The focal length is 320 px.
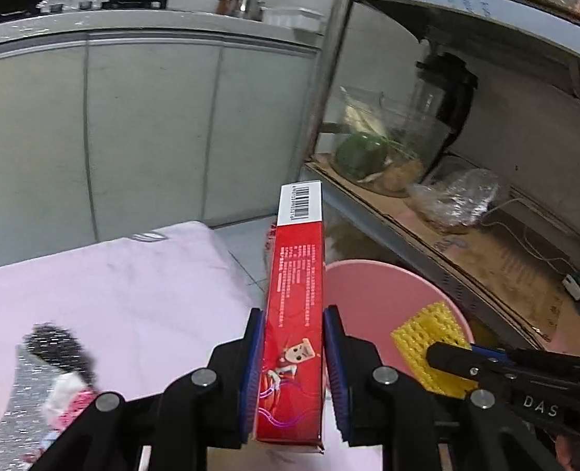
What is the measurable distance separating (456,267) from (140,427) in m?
0.453

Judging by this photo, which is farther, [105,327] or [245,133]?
[245,133]

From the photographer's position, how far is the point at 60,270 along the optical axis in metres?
0.293

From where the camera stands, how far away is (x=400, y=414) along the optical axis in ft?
0.207

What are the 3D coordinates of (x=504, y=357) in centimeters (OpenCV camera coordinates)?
(14.9, 8.5, 17.5)

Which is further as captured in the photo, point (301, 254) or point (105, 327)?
point (105, 327)

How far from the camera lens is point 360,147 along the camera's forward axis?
0.556 metres

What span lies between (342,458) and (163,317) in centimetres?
21.2

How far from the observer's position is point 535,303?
37.0cm

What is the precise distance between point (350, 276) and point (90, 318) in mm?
325

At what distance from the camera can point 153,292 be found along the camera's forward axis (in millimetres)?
315

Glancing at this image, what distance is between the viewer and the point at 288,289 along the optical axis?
12.8 cm

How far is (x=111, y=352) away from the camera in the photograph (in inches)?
9.78

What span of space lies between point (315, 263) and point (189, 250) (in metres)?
0.270

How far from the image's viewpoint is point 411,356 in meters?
0.201

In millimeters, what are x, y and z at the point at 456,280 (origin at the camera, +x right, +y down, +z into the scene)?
(240, 65, 414)

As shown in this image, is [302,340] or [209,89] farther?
[209,89]

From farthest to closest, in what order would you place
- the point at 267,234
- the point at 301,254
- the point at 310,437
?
the point at 267,234, the point at 301,254, the point at 310,437

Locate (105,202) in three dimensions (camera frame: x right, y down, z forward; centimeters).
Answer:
(-57.6, -10.3, 87.8)

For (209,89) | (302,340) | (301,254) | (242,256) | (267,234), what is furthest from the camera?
(267,234)

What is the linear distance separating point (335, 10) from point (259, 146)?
70.1 centimetres

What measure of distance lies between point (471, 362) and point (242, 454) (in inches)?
7.05

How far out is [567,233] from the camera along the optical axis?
1.791 ft
